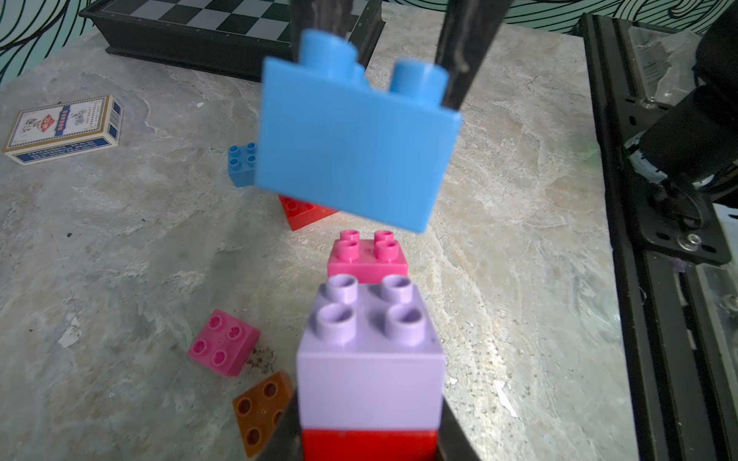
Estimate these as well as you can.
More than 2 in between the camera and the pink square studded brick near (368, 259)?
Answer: Yes.
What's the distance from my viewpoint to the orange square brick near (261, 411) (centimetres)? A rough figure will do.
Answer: 16 cm.
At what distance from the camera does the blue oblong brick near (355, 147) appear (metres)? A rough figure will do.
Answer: 0.05 m.
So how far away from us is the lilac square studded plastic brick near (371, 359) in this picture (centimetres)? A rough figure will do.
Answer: 5 cm.
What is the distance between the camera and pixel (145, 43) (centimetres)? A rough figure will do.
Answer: 33 cm.
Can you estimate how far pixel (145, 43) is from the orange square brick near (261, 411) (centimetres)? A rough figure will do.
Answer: 44 cm.
